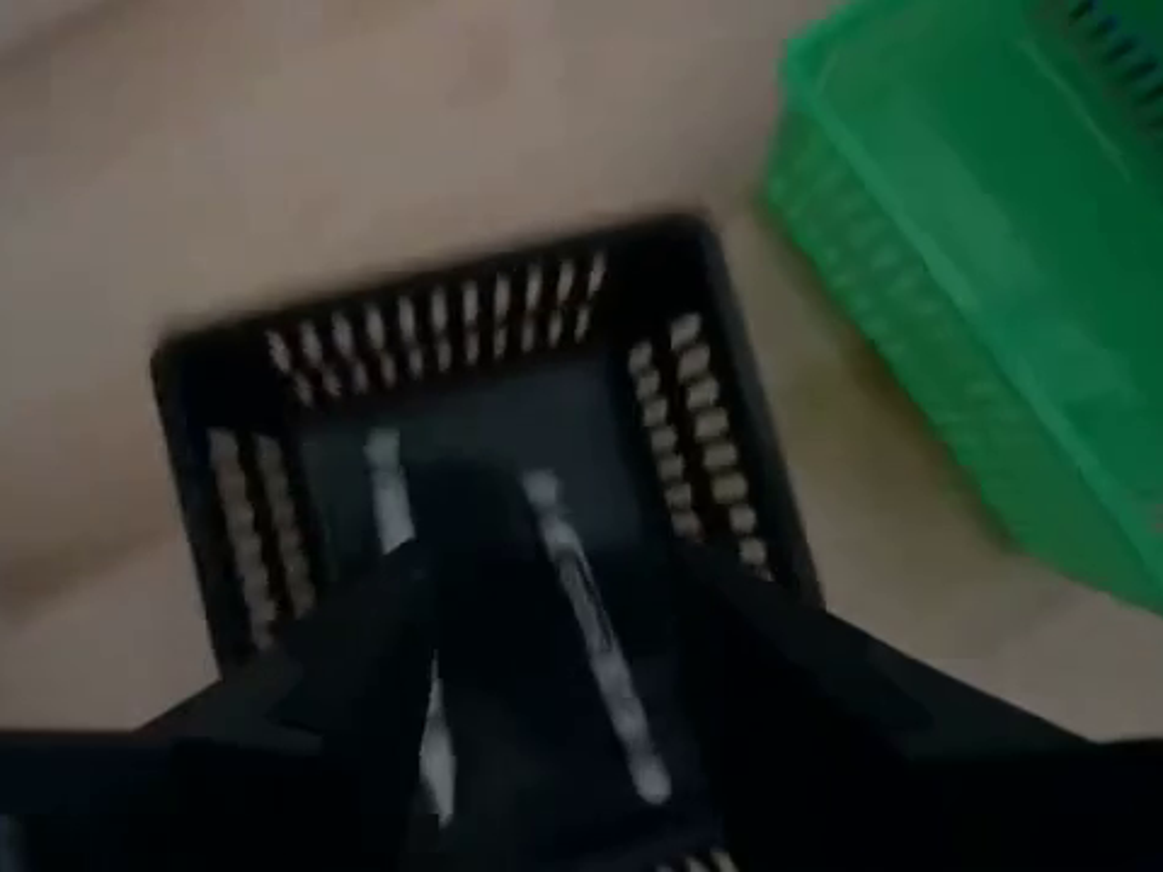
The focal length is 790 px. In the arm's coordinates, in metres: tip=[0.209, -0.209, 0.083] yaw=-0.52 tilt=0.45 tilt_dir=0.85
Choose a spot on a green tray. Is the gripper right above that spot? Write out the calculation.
Green tray: at (1013, 168)
Going straight down, the gripper lands at: (491, 552)
Gap right in the picture ~ 0.146 m
Gap up in the picture ~ 0.104 m
Picture right, in the arm's axes = (cos(yaw), sin(yaw)) = (cos(-0.52), sin(-0.52)) = (0.868, -0.497)
Picture up, in the arm's axes = (-sin(yaw), cos(yaw)) = (0.497, 0.868)
Move = gap right * picture right + gap up * picture up = 0.146 * (0.868, -0.497) + 0.104 * (0.497, 0.868) = (0.178, 0.018) m
Goal = tip + move = (0.209, -0.209) + (0.178, 0.018) = (0.387, -0.191) m
Distance to move = sqrt(0.178**2 + 0.018**2) = 0.179 m
Lined up (within 0.02 m)? 0.179 >= 0.02, so no
